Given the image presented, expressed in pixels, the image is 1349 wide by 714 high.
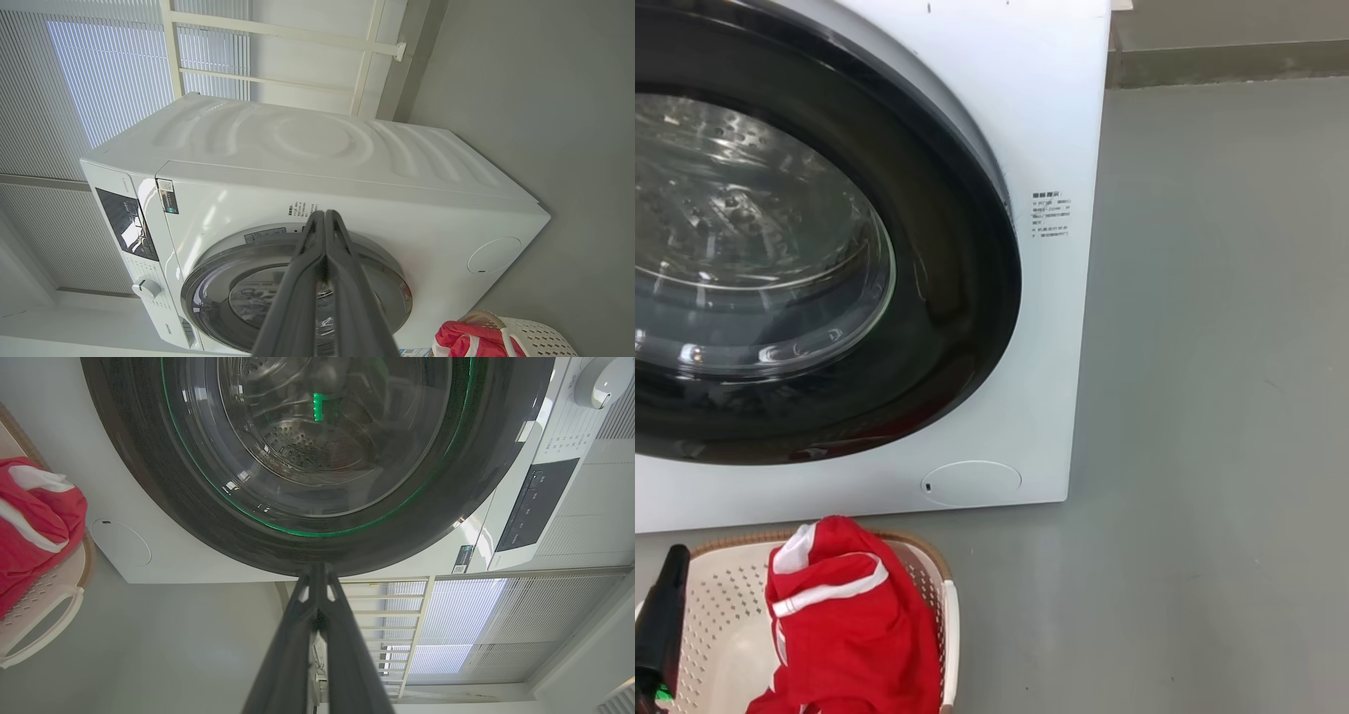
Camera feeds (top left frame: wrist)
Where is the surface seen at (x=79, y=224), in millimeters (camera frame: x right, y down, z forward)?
(-1610, 333, 1595)

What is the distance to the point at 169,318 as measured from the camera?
58.5 centimetres

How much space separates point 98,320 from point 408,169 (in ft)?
8.396

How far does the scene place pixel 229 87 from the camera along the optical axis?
46.80 inches

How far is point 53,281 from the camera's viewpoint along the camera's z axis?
1.876 m

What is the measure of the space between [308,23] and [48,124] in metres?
1.506

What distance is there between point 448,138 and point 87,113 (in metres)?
1.707

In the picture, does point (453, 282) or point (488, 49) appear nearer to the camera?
point (453, 282)

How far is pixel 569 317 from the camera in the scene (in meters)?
0.393

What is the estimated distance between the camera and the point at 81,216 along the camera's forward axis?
1.565 metres

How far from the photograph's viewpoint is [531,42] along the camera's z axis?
52.6 centimetres

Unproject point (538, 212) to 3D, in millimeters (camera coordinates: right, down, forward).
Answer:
(400, 66, 425)

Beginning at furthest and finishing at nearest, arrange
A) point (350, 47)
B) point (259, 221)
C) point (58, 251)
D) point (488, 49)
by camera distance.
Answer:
point (58, 251), point (350, 47), point (488, 49), point (259, 221)

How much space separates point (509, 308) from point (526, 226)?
21.8 cm

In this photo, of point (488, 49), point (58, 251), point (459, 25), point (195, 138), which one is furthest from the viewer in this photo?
point (58, 251)

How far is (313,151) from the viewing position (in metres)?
0.506

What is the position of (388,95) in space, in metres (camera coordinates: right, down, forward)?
(0.344, -0.390, 1.167)

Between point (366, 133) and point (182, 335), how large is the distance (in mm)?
725

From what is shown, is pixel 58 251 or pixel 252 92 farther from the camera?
pixel 58 251

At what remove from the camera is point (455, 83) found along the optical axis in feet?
2.660

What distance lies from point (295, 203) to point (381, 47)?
3.118 ft

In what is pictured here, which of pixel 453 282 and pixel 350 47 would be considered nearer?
pixel 453 282

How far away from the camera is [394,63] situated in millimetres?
1123
